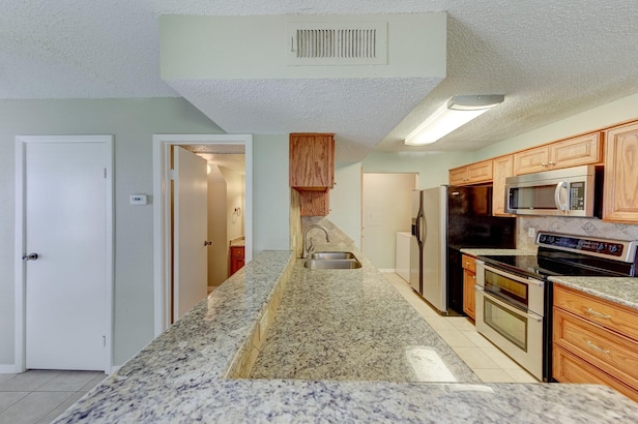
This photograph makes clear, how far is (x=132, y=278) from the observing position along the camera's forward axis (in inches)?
85.5

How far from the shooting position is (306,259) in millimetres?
2693

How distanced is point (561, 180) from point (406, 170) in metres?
2.31

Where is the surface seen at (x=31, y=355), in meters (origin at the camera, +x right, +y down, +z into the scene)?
(-2.36, 1.18, 2.17)

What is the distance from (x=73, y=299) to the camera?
218 cm

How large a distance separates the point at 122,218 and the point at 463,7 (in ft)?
8.58

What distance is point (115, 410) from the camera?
1.60ft

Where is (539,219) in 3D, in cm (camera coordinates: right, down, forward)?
(242, 8, 294)

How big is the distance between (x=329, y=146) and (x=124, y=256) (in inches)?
74.9

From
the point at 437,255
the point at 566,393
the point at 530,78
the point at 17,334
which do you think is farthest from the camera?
the point at 437,255

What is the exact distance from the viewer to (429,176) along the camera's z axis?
14.4ft

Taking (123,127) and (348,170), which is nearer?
(123,127)

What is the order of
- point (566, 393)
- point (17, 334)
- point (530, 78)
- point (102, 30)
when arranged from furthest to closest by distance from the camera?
point (17, 334) → point (530, 78) → point (102, 30) → point (566, 393)

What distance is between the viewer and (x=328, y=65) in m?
1.17

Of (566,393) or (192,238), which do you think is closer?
(566,393)

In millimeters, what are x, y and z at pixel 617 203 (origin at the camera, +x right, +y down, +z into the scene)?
(2123, -64, 1903)

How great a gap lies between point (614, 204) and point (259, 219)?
2632 millimetres

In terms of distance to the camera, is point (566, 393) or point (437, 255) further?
point (437, 255)

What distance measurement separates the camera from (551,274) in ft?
6.77

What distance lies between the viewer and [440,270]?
3461 millimetres

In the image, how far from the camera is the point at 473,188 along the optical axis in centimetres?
335

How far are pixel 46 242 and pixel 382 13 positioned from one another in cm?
294

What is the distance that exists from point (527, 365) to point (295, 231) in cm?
225
